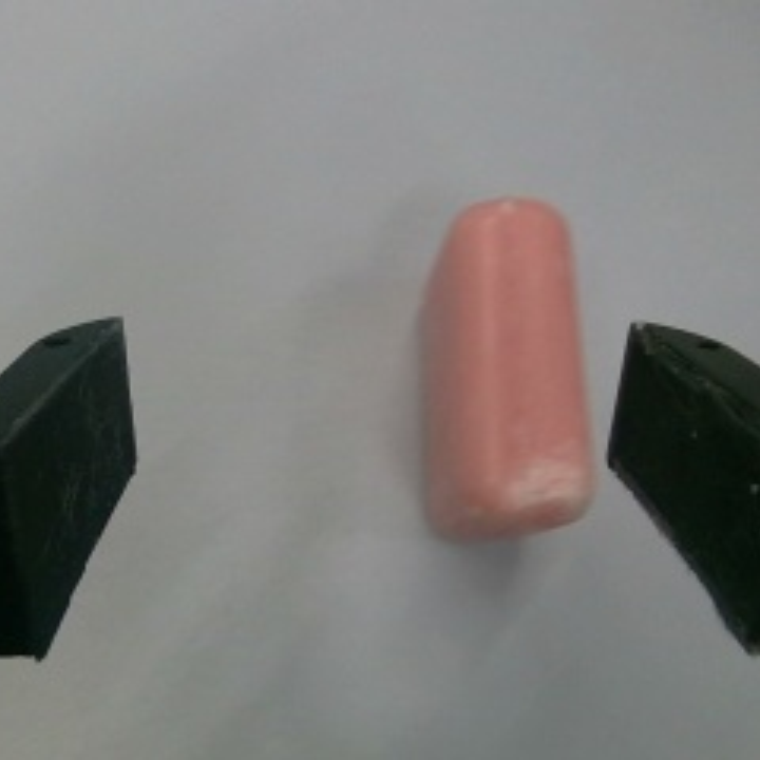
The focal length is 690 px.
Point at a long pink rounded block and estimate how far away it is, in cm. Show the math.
Pixel: (508, 425)
Endpoints: (504, 200), (512, 533)
Size in the image = √((512 − 504)² + (533 − 200)²) = 333 px
Physical size ≈ 7.7 cm
Depth = focal length × physical size ÷ size in the image = 690 × 7.7 ÷ 333 = 16.0 cm
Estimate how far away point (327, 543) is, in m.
0.189
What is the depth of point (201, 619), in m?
0.182
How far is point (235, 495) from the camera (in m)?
0.192
